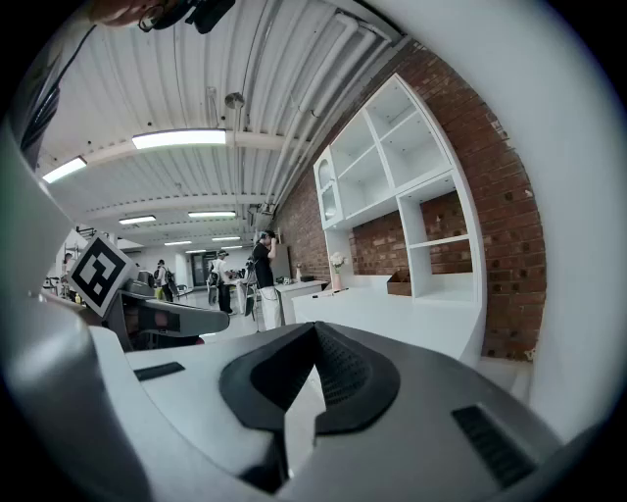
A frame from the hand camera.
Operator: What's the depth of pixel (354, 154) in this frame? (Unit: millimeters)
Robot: Around 1147 mm
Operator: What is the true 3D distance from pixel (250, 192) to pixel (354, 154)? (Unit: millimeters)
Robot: Around 3110 mm
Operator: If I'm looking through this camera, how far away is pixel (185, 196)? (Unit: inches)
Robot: Around 111.8 in
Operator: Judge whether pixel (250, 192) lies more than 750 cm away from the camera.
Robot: No
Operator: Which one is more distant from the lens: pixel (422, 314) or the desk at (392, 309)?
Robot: The desk at (392, 309)
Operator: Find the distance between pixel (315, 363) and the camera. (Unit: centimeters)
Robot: Around 9.8 cm
